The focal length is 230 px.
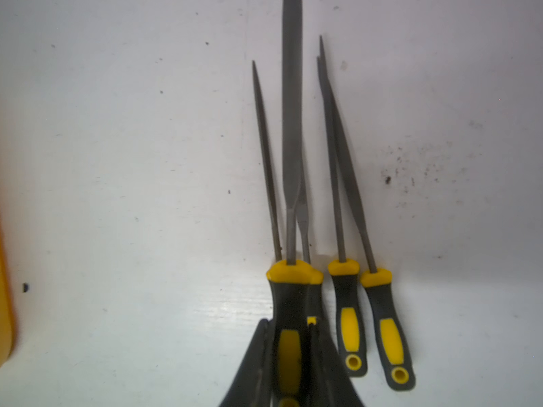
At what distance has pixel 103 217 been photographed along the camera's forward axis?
0.171m

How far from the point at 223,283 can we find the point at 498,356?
15.9 centimetres

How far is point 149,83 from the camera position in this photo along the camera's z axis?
152mm

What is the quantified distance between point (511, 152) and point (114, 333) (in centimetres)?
27.1

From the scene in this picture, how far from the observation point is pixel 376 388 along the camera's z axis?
132 millimetres

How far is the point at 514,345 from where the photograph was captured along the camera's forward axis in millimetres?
113

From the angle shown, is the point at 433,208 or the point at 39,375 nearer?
the point at 433,208

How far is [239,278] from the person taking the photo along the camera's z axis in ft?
0.487

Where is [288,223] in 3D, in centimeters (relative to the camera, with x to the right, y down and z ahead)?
(1.0, 1.0, 13.1)

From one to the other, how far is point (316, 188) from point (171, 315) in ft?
0.426

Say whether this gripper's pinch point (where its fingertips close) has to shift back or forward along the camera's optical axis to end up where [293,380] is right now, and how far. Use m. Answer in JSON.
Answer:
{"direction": "back", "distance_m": 0.026}

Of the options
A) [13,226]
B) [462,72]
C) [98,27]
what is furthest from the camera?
[13,226]

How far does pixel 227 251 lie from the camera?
0.489 feet

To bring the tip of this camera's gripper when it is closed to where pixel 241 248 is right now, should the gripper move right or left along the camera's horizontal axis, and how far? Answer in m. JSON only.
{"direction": "left", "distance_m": 0.025}

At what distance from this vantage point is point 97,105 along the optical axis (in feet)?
0.536

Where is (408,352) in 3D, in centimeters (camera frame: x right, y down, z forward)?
(7.0, 7.1, 11.3)

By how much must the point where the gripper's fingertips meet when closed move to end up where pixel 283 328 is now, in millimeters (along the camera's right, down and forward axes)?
(-2, -11, -19)

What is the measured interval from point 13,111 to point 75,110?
56mm

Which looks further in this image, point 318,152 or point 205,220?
point 205,220

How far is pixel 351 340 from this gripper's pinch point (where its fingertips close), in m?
0.048

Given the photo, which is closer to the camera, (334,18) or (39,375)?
(334,18)

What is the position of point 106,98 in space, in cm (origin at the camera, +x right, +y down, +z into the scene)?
(-11.1, -6.6, 16.1)

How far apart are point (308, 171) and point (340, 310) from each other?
0.074 m

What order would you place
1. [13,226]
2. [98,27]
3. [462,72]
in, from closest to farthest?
[462,72] → [98,27] → [13,226]

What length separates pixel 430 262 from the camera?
119 mm

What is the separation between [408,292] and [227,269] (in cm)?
10.8

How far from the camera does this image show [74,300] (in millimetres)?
184
